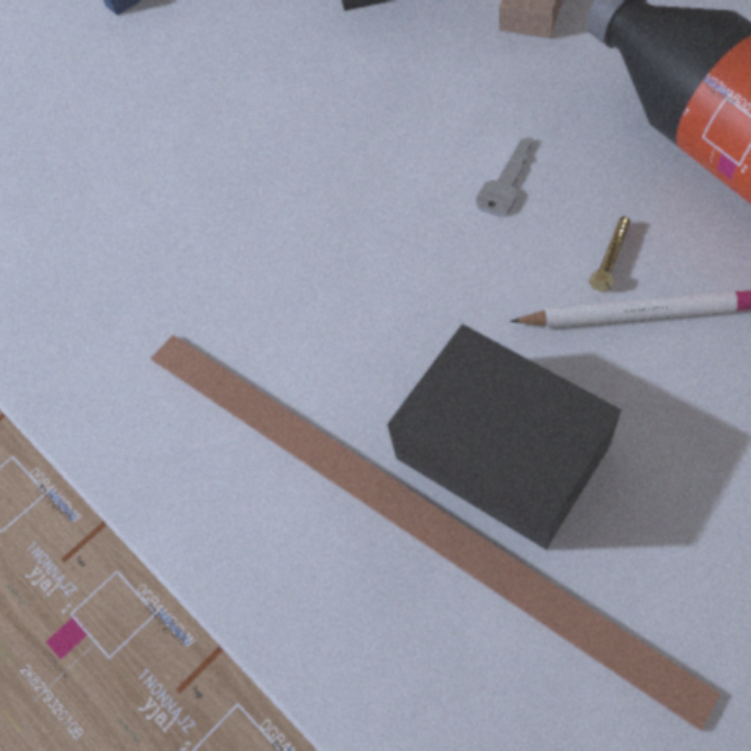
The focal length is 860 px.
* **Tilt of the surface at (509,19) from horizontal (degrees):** 90
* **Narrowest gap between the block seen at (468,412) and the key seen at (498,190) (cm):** 8
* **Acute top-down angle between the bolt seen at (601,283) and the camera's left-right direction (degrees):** 65
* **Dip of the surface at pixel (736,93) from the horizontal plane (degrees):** 37
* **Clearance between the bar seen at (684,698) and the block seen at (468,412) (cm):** 1
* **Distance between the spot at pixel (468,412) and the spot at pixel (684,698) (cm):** 13
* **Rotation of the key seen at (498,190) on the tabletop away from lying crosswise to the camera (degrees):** 61
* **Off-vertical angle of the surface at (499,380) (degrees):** 90
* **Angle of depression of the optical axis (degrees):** 62
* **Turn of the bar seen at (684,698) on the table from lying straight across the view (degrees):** 37
